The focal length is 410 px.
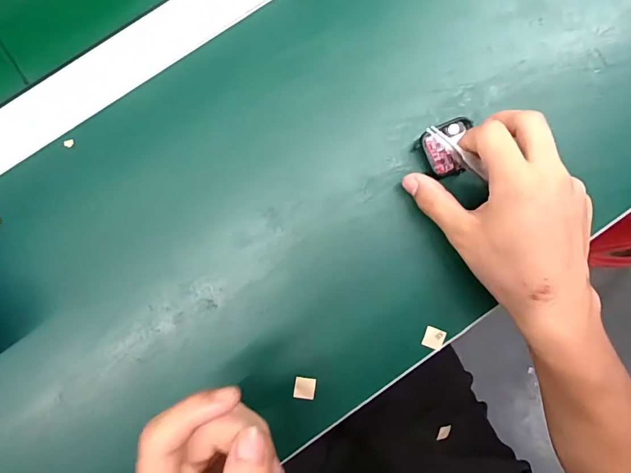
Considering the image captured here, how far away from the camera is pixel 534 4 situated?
329 mm

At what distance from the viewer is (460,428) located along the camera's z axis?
425 mm

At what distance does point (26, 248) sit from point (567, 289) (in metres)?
0.386

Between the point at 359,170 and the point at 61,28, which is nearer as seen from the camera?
the point at 359,170

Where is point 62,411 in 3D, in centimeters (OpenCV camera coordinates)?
(-18.8, 13.1, 30.4)

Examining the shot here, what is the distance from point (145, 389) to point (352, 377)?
0.155m

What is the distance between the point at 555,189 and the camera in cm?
25.7

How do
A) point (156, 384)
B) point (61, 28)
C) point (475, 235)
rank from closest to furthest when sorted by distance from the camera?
1. point (475, 235)
2. point (156, 384)
3. point (61, 28)

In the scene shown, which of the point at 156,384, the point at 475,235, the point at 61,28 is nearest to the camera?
the point at 475,235

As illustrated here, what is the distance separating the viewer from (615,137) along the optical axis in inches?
13.40

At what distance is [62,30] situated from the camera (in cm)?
40.2

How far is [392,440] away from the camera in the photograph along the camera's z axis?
1.363 ft

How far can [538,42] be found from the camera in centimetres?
32.7

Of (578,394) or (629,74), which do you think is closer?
(578,394)

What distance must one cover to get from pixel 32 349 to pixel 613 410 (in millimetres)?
428

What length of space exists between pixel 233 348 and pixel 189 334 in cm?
3.5

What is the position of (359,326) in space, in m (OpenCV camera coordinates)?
(0.034, 0.070, 0.318)

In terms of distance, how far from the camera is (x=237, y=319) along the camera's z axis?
0.312 m

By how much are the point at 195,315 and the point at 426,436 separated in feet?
0.847

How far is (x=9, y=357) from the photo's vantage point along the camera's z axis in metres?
0.303

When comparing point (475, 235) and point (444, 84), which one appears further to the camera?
point (444, 84)

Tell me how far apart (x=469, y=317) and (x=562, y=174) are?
0.403 ft

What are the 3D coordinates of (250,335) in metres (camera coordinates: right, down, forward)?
(-0.049, 0.076, 0.311)
